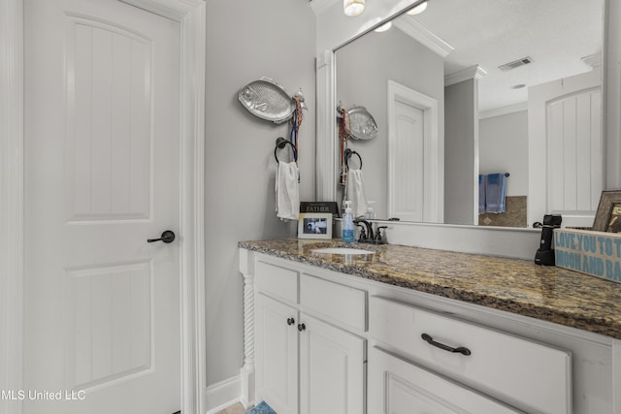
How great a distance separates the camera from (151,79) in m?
1.52

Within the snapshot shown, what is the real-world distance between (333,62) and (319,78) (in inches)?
5.1

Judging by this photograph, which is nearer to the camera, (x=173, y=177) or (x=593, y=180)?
(x=593, y=180)

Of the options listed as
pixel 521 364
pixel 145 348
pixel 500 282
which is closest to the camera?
pixel 521 364

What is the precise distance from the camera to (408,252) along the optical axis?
4.56 ft

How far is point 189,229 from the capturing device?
157cm

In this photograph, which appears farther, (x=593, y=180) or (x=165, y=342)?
(x=165, y=342)

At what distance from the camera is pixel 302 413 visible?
4.21ft

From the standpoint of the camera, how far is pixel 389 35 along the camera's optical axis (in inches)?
67.5

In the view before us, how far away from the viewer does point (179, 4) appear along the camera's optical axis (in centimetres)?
153

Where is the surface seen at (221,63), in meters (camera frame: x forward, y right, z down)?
(1.69, -0.49, -0.79)

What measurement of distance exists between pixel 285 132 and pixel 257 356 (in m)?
1.31

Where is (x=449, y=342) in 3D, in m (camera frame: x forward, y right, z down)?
(0.81, 0.37, 0.36)

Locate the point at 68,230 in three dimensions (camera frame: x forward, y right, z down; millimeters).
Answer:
(1318, -1048, 101)

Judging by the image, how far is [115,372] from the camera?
1.43m

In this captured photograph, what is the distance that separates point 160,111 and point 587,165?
1827 millimetres

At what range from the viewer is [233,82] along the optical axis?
1.73 meters

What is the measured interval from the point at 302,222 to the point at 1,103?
4.73 feet

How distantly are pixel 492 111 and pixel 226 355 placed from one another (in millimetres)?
1792

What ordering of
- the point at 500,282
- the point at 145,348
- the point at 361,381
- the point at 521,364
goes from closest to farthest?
1. the point at 521,364
2. the point at 500,282
3. the point at 361,381
4. the point at 145,348

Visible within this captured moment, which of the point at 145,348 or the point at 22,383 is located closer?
the point at 22,383

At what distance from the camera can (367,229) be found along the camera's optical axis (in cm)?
172

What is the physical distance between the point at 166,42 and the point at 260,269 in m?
1.26
